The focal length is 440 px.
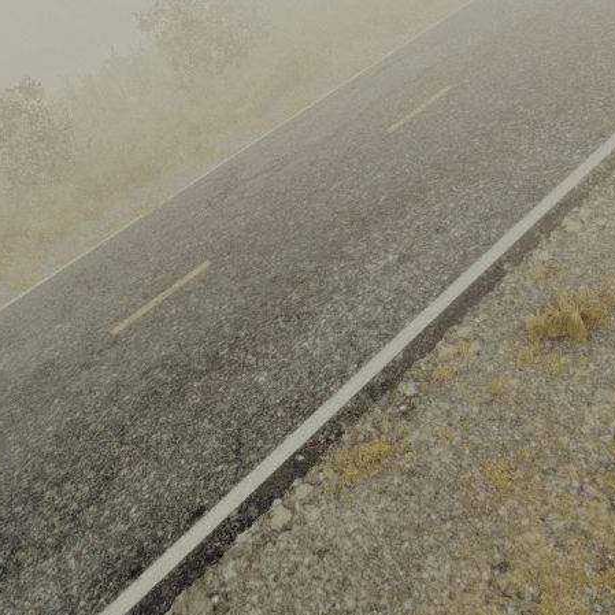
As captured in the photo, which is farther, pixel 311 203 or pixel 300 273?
pixel 311 203

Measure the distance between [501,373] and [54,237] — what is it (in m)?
10.6

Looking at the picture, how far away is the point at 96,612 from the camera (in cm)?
368

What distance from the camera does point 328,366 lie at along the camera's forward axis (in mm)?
4728

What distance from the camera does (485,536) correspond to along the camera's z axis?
313cm

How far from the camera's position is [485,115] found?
740cm

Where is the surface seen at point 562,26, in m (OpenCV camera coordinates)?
(5.17, -5.62, 8.93)

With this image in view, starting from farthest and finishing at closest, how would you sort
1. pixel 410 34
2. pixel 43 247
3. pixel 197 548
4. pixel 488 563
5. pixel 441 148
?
1. pixel 410 34
2. pixel 43 247
3. pixel 441 148
4. pixel 197 548
5. pixel 488 563

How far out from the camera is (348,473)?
3.77m

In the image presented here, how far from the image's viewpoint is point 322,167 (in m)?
8.12

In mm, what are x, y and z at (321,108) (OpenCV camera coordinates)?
(369, -4594, 10636)

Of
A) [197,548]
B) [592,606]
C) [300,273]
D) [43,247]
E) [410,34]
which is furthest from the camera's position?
[410,34]

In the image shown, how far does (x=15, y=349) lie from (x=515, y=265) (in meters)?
7.52

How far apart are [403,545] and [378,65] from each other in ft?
38.0

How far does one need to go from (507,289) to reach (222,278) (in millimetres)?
3927

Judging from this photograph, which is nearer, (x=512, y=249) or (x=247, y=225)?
(x=512, y=249)

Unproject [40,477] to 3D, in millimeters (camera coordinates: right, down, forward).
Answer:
(-2962, 1918, 4993)

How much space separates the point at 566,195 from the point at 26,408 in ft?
24.6

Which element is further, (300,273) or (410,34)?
(410,34)

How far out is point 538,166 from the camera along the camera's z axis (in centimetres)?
597

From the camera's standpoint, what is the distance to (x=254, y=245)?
22.9 feet

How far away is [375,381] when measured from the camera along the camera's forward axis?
14.5 feet

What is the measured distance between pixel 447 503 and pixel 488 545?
17.1 inches
